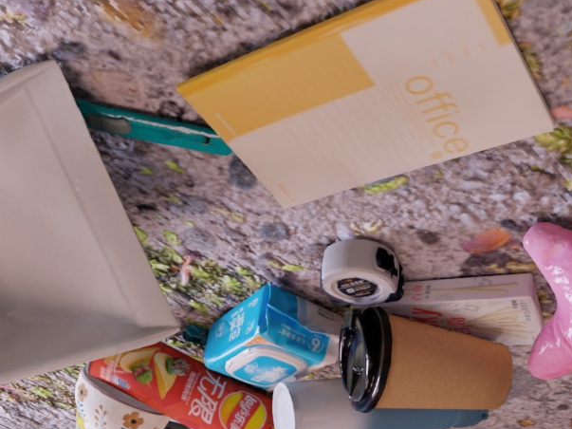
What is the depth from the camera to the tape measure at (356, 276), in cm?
74.1
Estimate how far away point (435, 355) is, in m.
0.716
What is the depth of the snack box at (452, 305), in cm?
78.2
